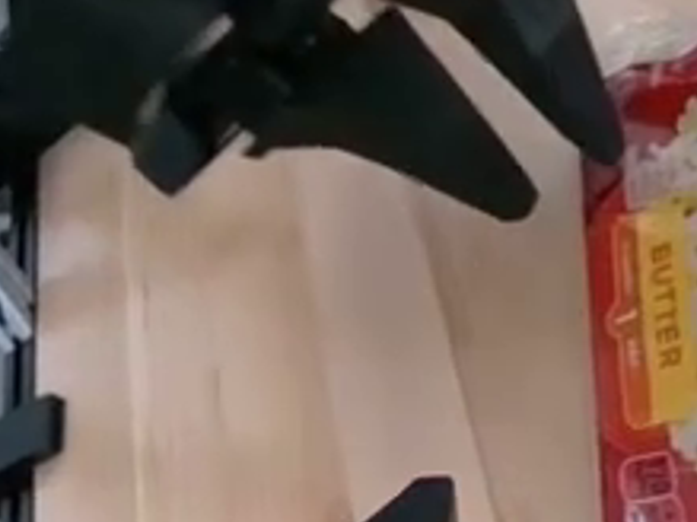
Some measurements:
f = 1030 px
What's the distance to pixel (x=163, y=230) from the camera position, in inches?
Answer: 17.4 in
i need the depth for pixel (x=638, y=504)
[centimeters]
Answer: 24.0 cm
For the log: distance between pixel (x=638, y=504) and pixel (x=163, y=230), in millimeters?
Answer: 257 mm
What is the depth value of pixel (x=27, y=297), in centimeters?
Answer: 48.1 cm
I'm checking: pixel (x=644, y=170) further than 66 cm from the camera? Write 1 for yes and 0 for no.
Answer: 0
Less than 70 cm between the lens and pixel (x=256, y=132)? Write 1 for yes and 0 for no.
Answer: 1
